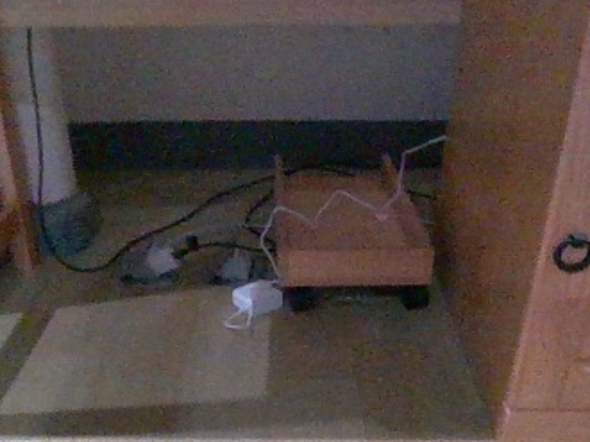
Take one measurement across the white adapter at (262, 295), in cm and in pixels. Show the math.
True size ≈ 8.0 cm
Opposite edges: (237, 306), (280, 289)
Size in the image = √((280 - 237)² + (306 - 289)²) = 46 px
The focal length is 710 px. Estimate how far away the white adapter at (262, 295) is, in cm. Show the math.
Distance from the camera = focal length · true size / size in the image = 710 · 8.0 / 46 = 123.5 cm
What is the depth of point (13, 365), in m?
1.06
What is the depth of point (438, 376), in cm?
103.0
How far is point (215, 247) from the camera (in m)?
1.39
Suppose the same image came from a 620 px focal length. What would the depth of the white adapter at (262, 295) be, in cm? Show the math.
Distance from the camera = focal length · true size / size in the image = 620 · 8.0 / 46 = 107.8 cm
